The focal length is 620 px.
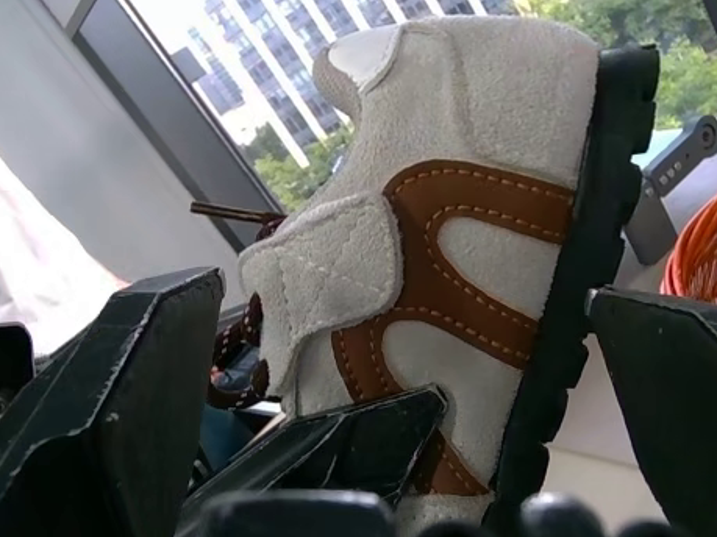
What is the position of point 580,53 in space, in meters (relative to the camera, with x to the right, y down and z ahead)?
(0.043, -0.042, 0.118)

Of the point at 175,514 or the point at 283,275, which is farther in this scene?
the point at 283,275

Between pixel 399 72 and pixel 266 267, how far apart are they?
0.048 m

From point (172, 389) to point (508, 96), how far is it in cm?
8.1

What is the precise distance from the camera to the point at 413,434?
113 mm

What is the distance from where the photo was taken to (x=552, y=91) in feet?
0.385

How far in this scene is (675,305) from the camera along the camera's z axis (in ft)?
0.274

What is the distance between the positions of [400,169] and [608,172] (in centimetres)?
4.1

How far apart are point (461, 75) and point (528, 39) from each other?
0.049ft

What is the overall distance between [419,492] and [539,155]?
0.224 ft

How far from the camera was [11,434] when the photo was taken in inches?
2.33

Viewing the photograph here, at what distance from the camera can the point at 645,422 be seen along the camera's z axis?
90mm

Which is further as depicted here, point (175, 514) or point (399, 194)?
point (399, 194)

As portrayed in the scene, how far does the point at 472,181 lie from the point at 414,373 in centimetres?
3.8

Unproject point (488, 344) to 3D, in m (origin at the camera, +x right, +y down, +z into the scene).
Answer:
(0.025, 0.015, 0.118)

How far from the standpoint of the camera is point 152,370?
0.234 feet

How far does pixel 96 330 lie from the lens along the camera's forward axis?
0.073 m

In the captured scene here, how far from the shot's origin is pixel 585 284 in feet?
0.394

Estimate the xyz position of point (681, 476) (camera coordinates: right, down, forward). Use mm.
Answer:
(43, 28, 81)

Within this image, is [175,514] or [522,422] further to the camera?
[522,422]

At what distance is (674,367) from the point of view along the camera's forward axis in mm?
81
